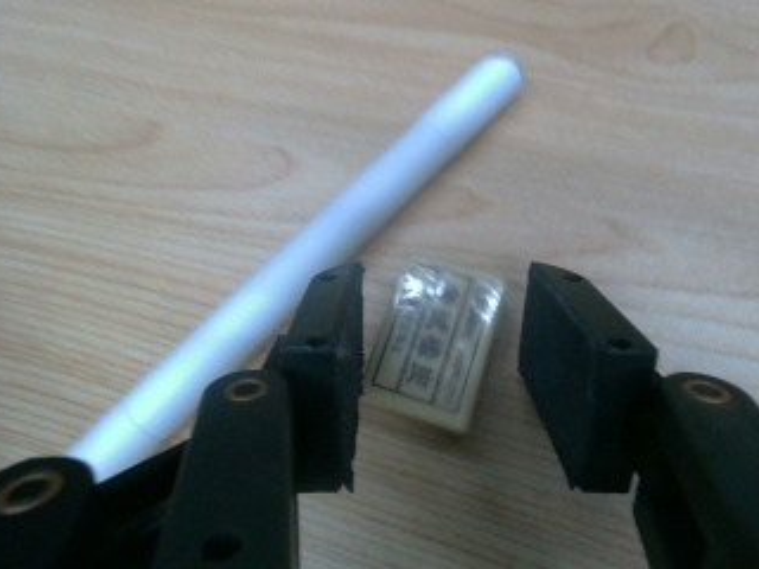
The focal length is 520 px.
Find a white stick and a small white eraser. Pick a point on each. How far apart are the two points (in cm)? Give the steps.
White stick: pixel (150, 413), depth ≈ 10.6 cm
Small white eraser: pixel (432, 342), depth ≈ 10.2 cm
Offset in the image plane ≈ 6.0 cm
Depth offset = 10.6 - 10.2 = 0.4 cm
Straight-line distance = √(offset in the image plane² + depth offset²) = √(6.0² + 0.4²) = 6.0 cm
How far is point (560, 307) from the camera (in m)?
0.08
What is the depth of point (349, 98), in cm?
14.0
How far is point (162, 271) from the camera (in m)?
0.13
